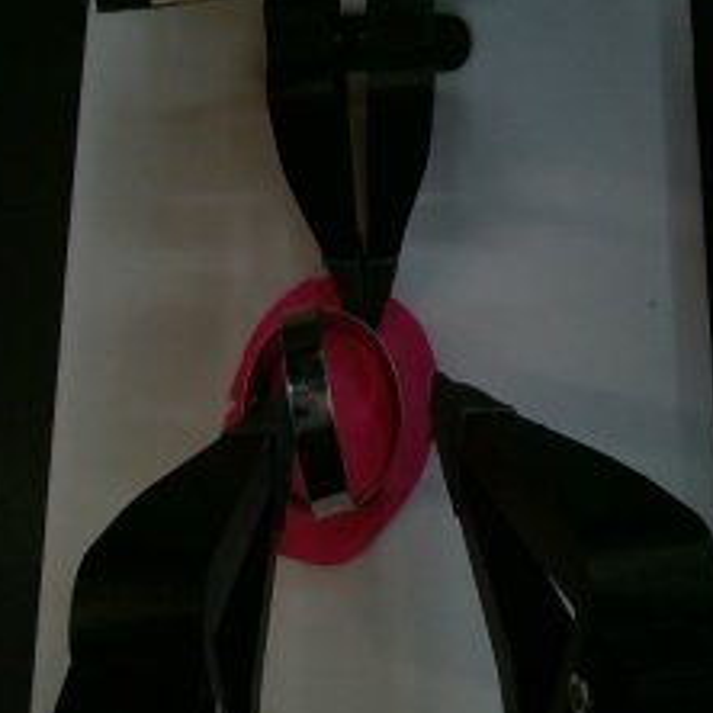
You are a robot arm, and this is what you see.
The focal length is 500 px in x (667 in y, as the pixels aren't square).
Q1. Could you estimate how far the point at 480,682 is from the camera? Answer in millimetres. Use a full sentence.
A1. Looking through the camera, the point at 480,682 is about 198 mm away.

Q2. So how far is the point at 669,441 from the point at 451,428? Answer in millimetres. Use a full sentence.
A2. The straight-line distance between the point at 669,441 and the point at 451,428 is 129 mm.

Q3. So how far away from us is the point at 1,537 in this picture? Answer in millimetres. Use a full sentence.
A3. The range from the camera to the point at 1,537 is 202 mm.

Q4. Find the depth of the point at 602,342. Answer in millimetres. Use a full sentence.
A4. The point at 602,342 sits 210 mm from the camera.

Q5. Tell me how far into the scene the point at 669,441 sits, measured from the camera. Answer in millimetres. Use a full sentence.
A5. In this image, the depth of the point at 669,441 is roughly 206 mm.

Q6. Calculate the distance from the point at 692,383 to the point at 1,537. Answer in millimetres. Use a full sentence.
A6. Between the point at 692,383 and the point at 1,537, the distance is 288 mm.

